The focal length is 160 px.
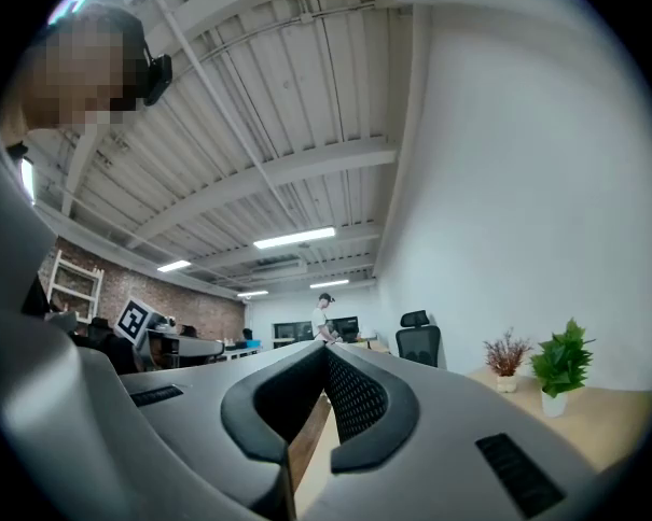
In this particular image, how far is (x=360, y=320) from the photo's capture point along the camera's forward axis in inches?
327.74

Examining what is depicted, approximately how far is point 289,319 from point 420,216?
8.484 metres

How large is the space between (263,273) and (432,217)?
717.2 cm

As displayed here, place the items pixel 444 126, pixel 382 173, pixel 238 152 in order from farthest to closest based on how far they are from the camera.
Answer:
pixel 382 173, pixel 238 152, pixel 444 126

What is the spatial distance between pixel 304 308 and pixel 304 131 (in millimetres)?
8293

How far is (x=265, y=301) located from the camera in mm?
9598

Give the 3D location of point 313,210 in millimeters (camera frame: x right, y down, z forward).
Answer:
(-380, -1479, 4676)

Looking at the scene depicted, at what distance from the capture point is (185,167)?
2664 millimetres

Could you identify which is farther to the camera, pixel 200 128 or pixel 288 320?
pixel 288 320

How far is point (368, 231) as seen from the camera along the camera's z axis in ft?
17.456

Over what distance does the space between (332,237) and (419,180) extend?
3498mm

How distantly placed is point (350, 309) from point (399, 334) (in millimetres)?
5972

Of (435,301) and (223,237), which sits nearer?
(435,301)

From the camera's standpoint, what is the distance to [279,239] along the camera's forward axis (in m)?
4.055

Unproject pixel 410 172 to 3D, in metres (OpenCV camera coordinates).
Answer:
(1.554, -1.623, 2.612)

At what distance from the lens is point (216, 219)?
14.375 ft

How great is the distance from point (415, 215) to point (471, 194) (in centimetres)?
154.3

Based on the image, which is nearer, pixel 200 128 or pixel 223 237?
pixel 200 128

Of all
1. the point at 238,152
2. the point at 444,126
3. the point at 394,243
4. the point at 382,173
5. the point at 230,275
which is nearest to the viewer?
the point at 444,126

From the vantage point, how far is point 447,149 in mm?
1431

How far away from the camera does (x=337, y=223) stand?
17.723ft

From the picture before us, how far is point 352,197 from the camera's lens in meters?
4.300

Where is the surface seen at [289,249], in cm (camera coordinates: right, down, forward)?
(-132.0, -40.8, 577.8)
